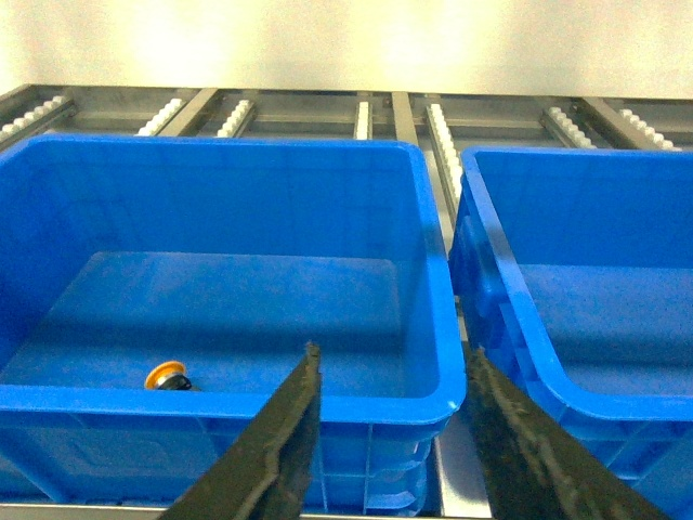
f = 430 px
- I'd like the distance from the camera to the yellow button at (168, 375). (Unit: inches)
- about 16 in
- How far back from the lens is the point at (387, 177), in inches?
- about 19 in
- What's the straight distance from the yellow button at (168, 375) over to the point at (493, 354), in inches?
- about 11 in
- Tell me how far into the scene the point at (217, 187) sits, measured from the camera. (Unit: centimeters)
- about 50 cm
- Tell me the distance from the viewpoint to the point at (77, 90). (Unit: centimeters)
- about 107 cm
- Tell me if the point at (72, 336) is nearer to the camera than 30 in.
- yes
